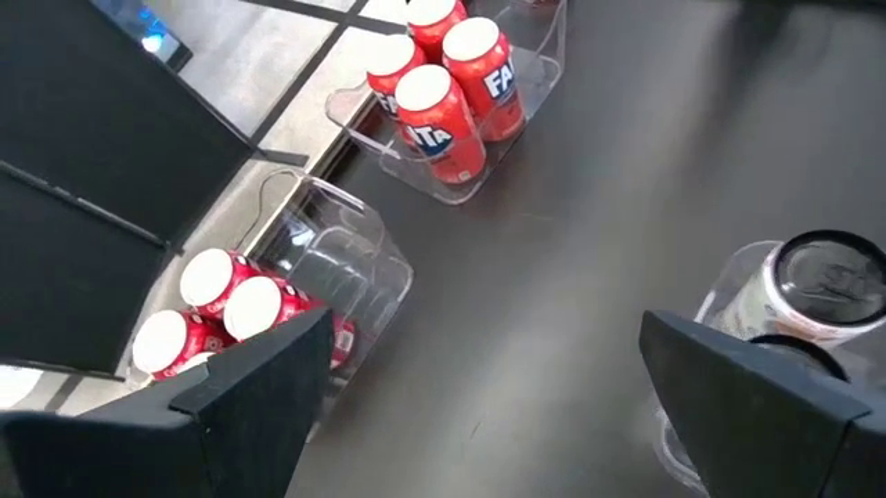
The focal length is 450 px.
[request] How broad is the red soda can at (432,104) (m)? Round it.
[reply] 0.06
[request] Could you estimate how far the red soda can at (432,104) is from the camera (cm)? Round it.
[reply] 41
